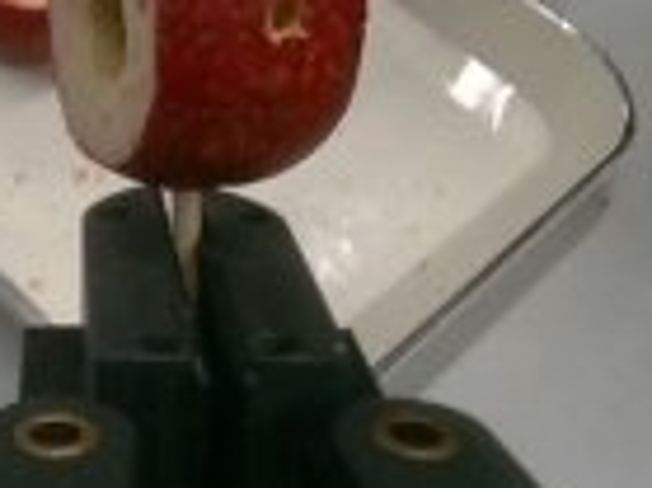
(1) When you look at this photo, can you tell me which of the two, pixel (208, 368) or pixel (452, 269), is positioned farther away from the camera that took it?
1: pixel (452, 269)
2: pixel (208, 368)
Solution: 1
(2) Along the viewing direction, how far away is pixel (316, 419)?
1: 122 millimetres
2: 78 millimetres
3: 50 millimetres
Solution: 2
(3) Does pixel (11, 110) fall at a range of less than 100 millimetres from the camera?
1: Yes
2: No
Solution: 2
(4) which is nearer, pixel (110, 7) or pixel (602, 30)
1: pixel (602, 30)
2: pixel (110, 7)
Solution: 2
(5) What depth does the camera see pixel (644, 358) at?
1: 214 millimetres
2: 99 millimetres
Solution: 1
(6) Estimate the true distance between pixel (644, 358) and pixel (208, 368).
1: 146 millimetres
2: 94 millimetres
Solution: 1
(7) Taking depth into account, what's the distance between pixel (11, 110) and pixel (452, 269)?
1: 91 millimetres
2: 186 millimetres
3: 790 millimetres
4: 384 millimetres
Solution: 1
